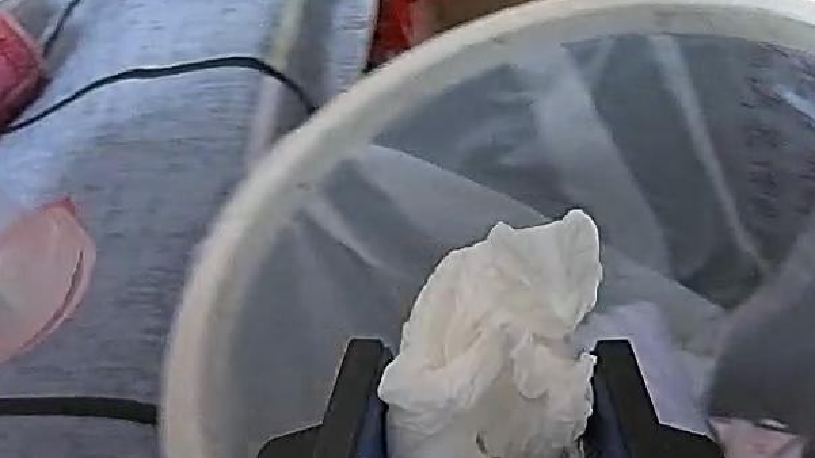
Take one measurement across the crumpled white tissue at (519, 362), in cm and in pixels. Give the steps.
Physical span ~ 2.7 cm
Edge pixels: (396, 352), (592, 368)
Span in pixels = sqrt((592 - 396)**2 + (368 - 352)**2) = 197 px
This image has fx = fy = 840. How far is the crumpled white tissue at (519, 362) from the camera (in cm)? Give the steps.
Distance from the camera = focal length * physical span / span in pixels = 840 * 2.7 / 197 = 11.5 cm
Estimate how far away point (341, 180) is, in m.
0.284
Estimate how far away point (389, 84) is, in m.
0.288
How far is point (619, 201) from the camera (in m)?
0.329
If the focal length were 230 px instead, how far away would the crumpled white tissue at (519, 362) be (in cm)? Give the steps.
Distance from the camera = focal length * physical span / span in pixels = 230 * 2.7 / 197 = 3.2 cm
